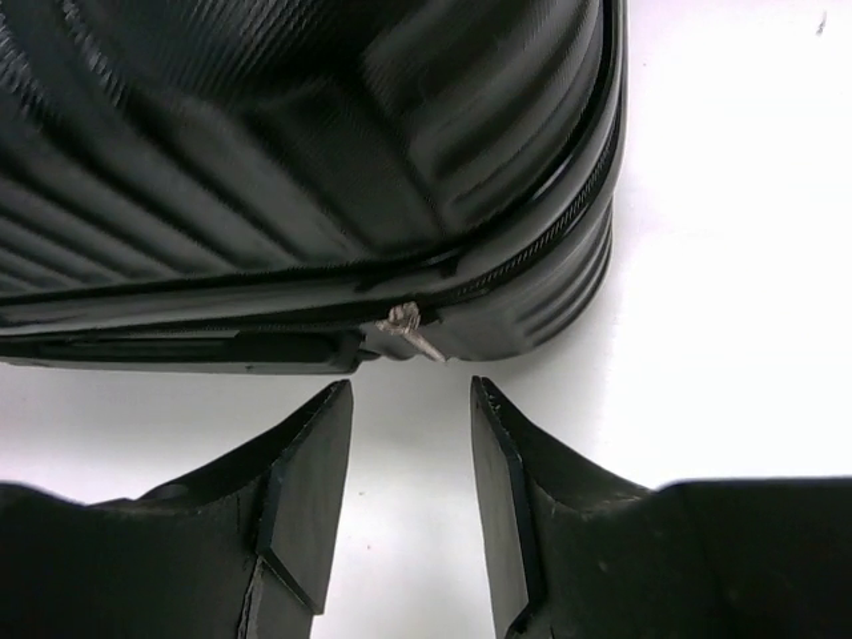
How much distance separates the camera from the case @ (334,133)?
Answer:
About 0.087 m.
left/right distance from the fingertips to the case @ (334,133)
Answer:
0.010 m left, roughly.
